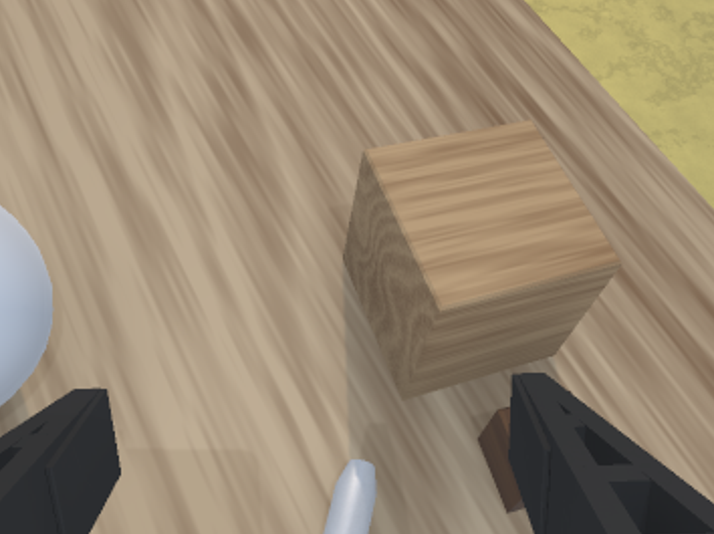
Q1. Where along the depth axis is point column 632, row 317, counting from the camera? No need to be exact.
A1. about 26 cm

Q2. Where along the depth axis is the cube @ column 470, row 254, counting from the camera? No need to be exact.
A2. about 19 cm

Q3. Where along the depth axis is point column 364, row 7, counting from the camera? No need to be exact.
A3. about 33 cm

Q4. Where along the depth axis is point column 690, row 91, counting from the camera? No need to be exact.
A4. about 152 cm

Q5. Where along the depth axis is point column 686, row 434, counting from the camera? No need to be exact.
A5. about 23 cm

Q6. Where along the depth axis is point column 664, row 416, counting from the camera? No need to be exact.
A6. about 24 cm

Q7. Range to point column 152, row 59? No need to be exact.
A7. about 30 cm

